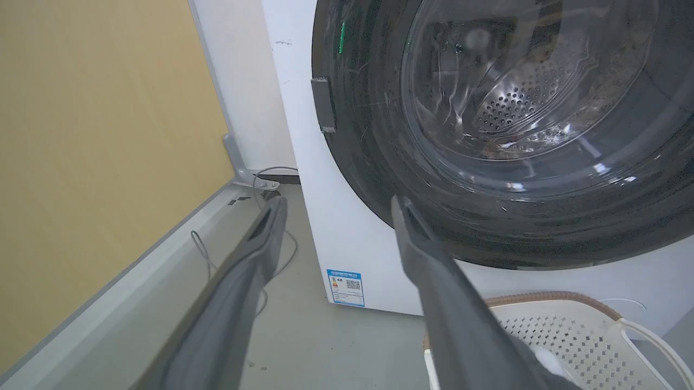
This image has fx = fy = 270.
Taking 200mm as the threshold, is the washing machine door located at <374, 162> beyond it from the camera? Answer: Yes.
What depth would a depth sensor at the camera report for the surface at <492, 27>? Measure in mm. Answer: 286
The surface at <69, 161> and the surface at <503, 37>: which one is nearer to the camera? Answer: surface at <503, 37>
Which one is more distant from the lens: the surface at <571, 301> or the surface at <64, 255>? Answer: surface at <64, 255>
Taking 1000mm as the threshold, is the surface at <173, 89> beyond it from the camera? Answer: No.
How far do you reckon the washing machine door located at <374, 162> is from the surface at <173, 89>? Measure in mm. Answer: 764
